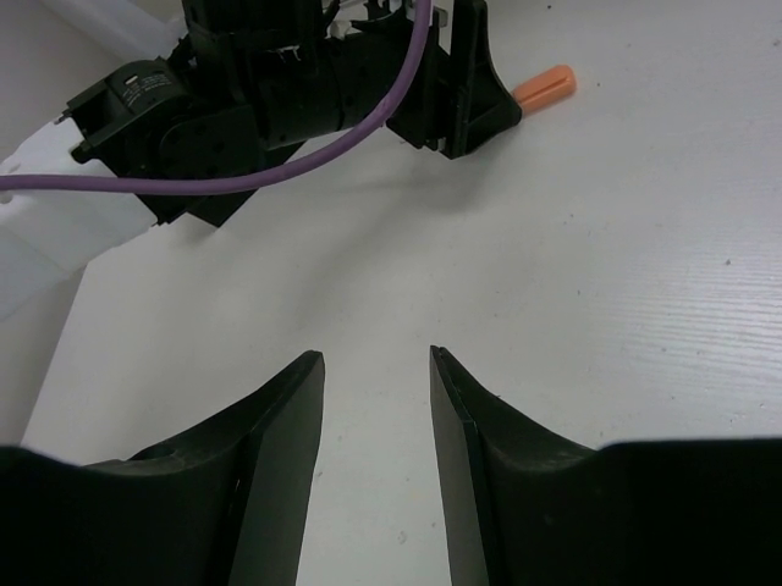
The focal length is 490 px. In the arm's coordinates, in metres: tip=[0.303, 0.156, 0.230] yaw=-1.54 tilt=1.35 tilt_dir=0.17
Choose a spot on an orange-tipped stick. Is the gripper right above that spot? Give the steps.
Orange-tipped stick: pixel (555, 84)
Spot straight below the gripper: (556, 440)
Error right in the image: about 0.046 m
Error up in the image: about 0.261 m
Image right, in the arm's axes = (cos(yaw), sin(yaw)) = (cos(-1.54), sin(-1.54)) = (0.031, -1.000)
Image up, in the arm's axes = (-sin(yaw), cos(yaw)) = (1.000, 0.031)
Move = error right * image right + error up * image up = 0.046 * (0.031, -1.000) + 0.261 * (1.000, 0.031) = (0.262, -0.038) m
Target = tip + move = (0.303, 0.156) + (0.262, -0.038) = (0.565, 0.118) m
Distance to move = sqrt(0.262^2 + (-0.038)^2) = 0.265 m
Lined up (within 0.02 m)? 0.265 >= 0.02, so no
